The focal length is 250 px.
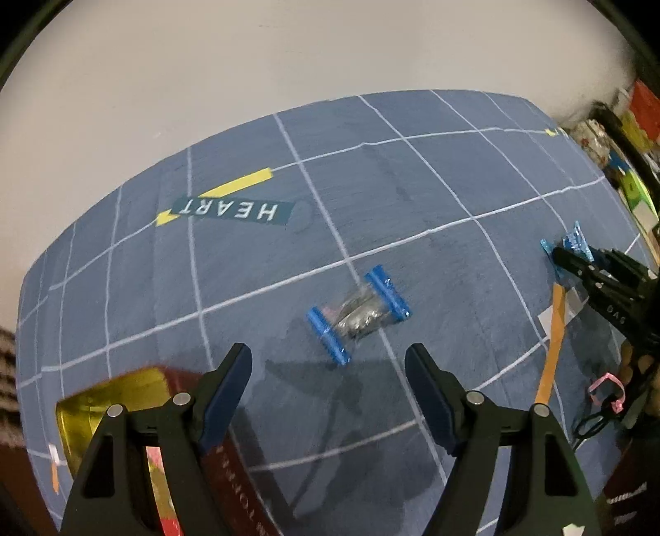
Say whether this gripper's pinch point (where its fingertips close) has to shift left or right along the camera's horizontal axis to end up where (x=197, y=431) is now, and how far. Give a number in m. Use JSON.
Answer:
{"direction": "left", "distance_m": 0.039}

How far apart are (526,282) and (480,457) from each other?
0.631 ft

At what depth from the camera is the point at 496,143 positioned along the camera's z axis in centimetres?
24.9

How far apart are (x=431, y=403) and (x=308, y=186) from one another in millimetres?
207

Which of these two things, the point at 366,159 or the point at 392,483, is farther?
the point at 366,159

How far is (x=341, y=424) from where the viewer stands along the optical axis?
147mm

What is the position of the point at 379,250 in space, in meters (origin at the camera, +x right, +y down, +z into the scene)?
(0.039, -0.023, 0.194)

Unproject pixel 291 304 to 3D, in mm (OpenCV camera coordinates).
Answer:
(-28, 18, 183)

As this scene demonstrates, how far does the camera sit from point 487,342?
15.9cm

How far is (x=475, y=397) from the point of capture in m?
0.068

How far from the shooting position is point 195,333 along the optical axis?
0.178 meters

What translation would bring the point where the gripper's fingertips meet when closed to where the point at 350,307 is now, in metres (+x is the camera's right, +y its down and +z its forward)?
(0.014, -0.016, 0.043)

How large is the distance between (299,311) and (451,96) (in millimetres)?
408

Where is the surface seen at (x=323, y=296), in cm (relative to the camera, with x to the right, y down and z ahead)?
(-0.4, 1.2, 18.3)

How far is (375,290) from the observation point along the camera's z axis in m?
0.173

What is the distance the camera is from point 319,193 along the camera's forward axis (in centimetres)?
22.2

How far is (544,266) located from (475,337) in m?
0.114

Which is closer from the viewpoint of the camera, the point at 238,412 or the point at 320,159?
the point at 238,412

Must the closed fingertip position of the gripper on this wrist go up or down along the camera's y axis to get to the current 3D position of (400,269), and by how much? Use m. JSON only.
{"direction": "up", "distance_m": 0.043}

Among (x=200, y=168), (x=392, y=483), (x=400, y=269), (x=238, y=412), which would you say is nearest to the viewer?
(x=392, y=483)

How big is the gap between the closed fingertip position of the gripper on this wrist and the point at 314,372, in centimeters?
4.3

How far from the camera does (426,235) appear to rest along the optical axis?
0.197m

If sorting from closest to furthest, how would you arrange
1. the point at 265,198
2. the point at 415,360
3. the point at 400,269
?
the point at 415,360, the point at 400,269, the point at 265,198

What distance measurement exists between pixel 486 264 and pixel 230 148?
0.303 meters

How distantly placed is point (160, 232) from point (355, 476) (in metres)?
0.281

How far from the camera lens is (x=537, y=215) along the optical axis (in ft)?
0.661

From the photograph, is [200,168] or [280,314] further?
[200,168]
